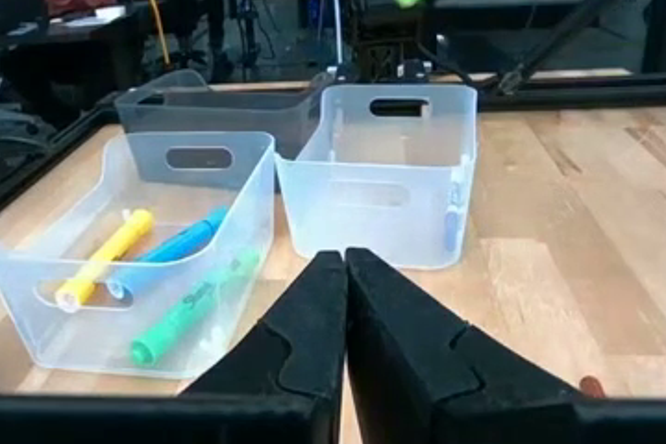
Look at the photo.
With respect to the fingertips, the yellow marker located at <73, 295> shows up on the left side of the frame.
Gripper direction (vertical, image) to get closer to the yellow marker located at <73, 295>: down.
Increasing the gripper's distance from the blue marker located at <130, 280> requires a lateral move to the right.
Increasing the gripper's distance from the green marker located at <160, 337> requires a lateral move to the right.
